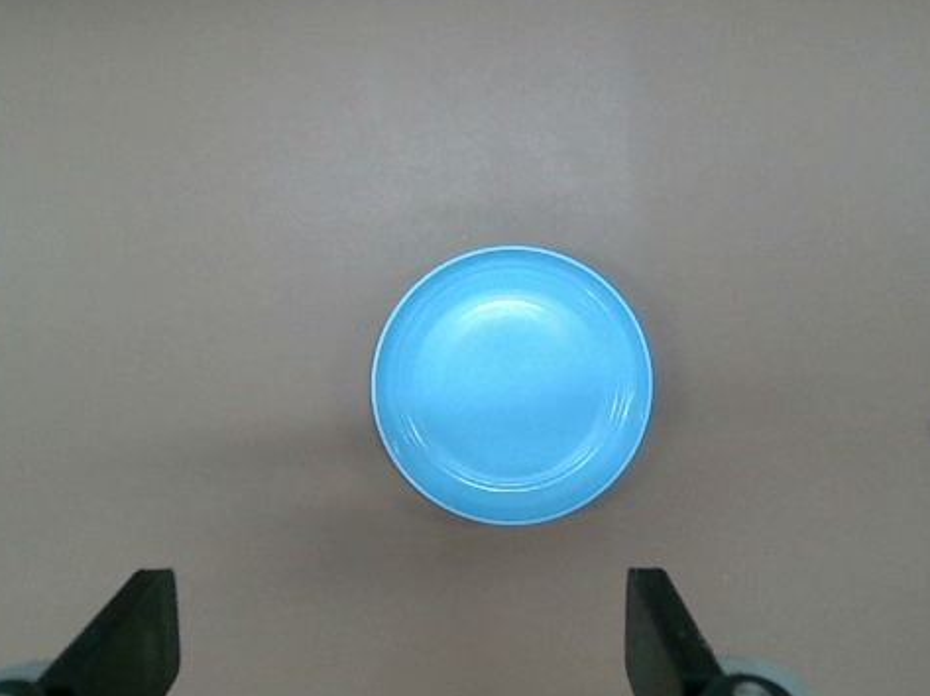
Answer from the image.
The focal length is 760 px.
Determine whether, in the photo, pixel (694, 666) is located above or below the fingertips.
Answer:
In the photo, pixel (694, 666) is below the fingertips.
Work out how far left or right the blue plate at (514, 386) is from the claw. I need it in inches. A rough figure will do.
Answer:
Probably 2 inches right.
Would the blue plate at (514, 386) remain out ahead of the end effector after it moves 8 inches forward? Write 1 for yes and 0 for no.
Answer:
1
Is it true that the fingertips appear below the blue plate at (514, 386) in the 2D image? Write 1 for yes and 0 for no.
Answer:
1.
